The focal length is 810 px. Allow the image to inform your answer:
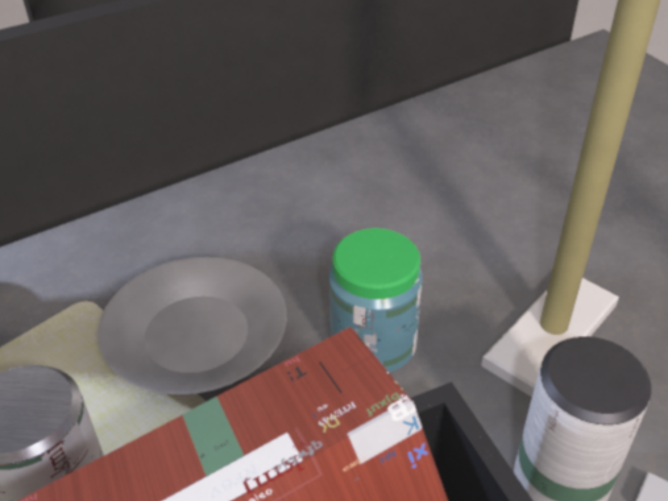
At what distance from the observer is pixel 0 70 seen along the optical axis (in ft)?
2.321

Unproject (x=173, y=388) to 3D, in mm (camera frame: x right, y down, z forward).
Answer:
(-116, 100, 596)

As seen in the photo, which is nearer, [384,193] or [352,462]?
[352,462]

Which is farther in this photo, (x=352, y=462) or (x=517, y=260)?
(x=517, y=260)

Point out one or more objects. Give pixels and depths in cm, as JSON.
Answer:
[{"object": "plate", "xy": [193, 324], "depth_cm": 65.9}, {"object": "jar", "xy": [377, 293], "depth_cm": 56.0}, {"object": "can", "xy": [580, 426], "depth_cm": 45.3}]

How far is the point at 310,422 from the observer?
0.303m

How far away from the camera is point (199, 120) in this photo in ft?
2.780

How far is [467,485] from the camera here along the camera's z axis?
1.509 ft

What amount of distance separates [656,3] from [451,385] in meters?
0.246

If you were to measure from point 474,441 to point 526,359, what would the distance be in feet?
0.627

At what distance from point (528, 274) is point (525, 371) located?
123 mm

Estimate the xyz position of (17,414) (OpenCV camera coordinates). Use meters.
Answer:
(-0.171, 0.089, 0.454)

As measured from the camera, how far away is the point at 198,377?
0.612 m

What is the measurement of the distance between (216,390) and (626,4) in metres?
0.390

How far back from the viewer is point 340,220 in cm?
75.8

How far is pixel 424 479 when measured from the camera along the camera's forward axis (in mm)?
313

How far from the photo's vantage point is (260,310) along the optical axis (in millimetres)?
660
